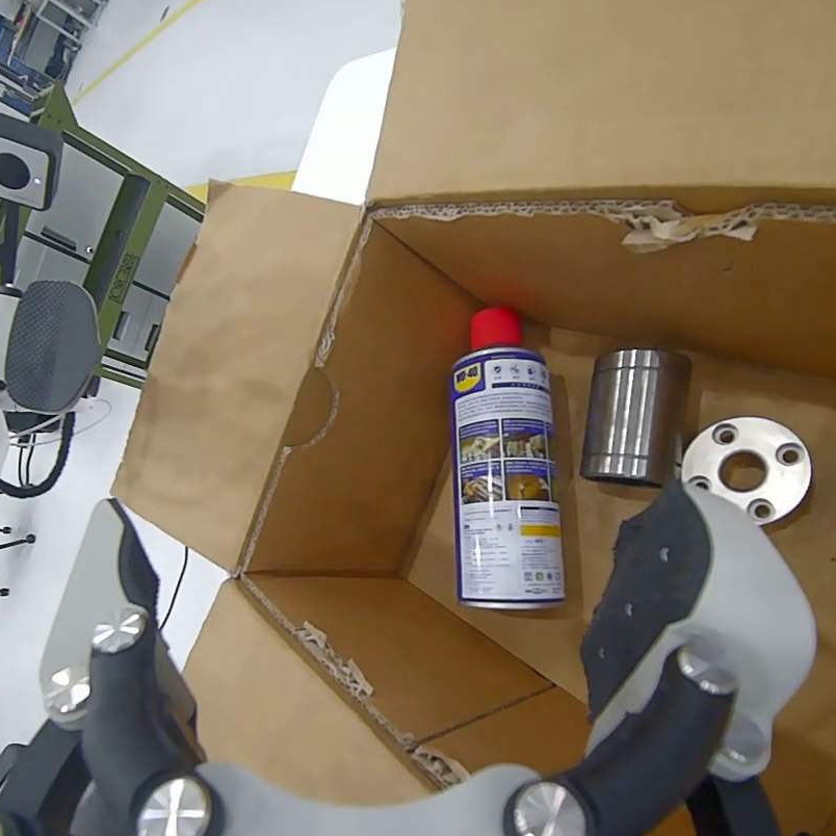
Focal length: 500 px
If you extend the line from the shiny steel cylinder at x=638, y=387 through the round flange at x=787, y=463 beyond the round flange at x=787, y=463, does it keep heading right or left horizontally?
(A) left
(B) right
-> (B) right
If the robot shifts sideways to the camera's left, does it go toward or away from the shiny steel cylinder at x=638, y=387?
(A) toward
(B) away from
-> (B) away from
